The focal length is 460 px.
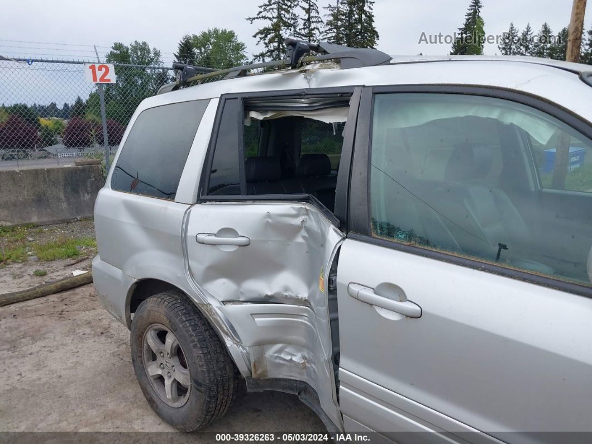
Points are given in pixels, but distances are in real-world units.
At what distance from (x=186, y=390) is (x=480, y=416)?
1752 mm

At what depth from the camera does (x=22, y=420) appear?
108 inches

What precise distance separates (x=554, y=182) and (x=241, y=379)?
5.84 feet

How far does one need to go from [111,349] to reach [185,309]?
1.53 m

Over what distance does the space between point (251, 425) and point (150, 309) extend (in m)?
0.88

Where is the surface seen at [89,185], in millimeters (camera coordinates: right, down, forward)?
(-3343, -597, 7488)

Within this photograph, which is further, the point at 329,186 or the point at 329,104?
the point at 329,186

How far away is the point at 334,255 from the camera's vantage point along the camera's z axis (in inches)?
72.4

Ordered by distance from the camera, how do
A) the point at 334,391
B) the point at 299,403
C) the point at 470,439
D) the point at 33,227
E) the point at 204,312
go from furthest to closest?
the point at 33,227, the point at 299,403, the point at 204,312, the point at 334,391, the point at 470,439

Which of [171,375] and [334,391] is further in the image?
[171,375]

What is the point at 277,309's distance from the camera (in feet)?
7.16

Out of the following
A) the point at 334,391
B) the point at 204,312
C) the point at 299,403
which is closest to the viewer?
the point at 334,391

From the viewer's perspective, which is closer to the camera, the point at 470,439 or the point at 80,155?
the point at 470,439

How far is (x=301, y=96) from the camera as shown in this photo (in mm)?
2170

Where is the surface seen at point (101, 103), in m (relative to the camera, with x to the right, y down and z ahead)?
(-2.97, -1.81, 7.06)

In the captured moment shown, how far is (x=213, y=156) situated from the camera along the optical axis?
7.86 ft

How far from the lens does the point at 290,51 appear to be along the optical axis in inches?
86.7

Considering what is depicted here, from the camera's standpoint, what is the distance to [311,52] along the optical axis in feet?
8.14

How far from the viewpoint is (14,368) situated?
3.33 m

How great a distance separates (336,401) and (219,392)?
0.72m

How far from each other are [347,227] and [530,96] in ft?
2.58

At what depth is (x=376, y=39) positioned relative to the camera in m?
26.7

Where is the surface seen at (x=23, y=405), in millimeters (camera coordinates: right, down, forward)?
(-1703, 1147, 2885)
